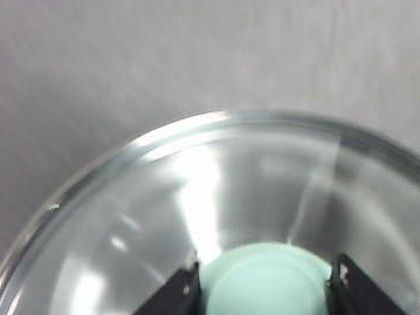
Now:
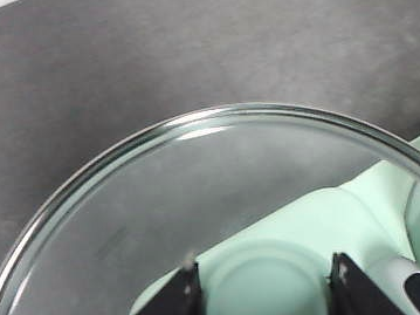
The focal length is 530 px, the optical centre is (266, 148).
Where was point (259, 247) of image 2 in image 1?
moved
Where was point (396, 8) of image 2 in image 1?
[103, 87]
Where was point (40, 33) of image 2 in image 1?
out of view
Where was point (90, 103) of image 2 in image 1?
out of view
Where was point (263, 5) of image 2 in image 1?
out of view
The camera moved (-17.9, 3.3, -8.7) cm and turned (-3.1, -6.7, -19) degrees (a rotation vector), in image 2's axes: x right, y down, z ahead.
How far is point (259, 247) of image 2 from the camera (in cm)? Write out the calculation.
In image 1: it moved, so can't triangulate
Depth by eye: about 11.4 cm
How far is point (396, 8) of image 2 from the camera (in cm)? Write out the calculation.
In image 1: (103, 87)
Lens distortion: small
Without the rotation = (103, 87) rotated by (3.1, 6.7, 19) degrees = (199, 21)
Shift in x = 199 - 396 = -197 px
Pixels from centre = 199 - 266 = -67 px
Depth = (focal length * move right - pixels from centre * move ahead) / shift = (530 * (-17.9) - (-67) * (-8.7)) / (-197) = (-9487 - 582.9) / (-197) = -10069.9 / (-197) = 51.1 cm
